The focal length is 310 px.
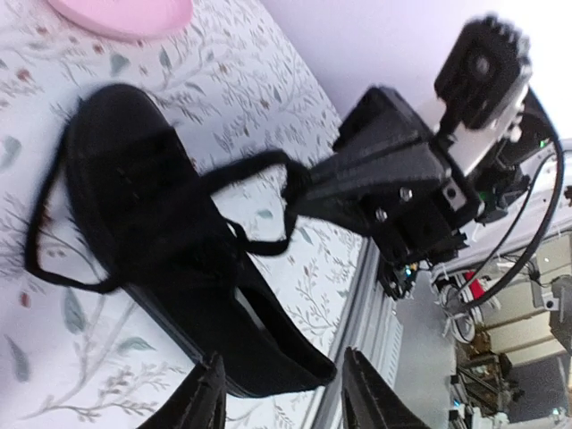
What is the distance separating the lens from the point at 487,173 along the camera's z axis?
0.22 metres

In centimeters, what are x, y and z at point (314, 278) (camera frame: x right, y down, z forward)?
(3.5, 7.6, 33.4)

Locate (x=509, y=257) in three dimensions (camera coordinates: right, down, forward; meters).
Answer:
(0.599, 0.126, 0.647)

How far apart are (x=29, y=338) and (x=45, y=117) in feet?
0.46

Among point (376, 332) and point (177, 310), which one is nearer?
point (177, 310)

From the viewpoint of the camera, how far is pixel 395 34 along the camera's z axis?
1.735 feet

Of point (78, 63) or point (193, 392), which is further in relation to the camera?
point (78, 63)

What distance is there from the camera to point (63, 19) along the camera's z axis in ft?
0.60

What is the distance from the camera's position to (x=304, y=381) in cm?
17.1

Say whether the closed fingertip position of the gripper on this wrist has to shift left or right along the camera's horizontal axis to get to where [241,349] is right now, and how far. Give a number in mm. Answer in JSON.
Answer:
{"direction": "left", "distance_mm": 25}

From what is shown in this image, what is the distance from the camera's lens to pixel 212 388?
3.02 inches

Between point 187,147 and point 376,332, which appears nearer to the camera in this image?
point 187,147

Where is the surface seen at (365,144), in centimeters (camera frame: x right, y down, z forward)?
(3.9, -3.1, 14.0)

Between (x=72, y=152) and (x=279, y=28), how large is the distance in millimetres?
555

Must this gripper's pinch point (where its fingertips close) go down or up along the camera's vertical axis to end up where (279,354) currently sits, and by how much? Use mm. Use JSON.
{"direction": "down", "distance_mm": 34}

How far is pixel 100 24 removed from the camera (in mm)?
185

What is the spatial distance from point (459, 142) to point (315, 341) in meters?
0.24

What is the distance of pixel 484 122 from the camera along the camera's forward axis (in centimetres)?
11.7

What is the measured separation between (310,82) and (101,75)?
0.43 meters

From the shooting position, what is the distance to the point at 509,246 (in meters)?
0.64

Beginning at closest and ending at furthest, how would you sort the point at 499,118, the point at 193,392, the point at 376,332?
the point at 193,392 < the point at 499,118 < the point at 376,332

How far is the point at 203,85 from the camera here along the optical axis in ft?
1.00

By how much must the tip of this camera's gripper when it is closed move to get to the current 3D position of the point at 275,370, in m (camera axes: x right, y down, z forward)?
(-0.005, 0.046, 0.076)

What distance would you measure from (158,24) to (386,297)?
1.648 feet

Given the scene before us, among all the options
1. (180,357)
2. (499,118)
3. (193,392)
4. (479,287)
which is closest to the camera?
(193,392)

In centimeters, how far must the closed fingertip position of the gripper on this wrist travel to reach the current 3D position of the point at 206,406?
3.2

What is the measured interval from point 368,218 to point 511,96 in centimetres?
10.0
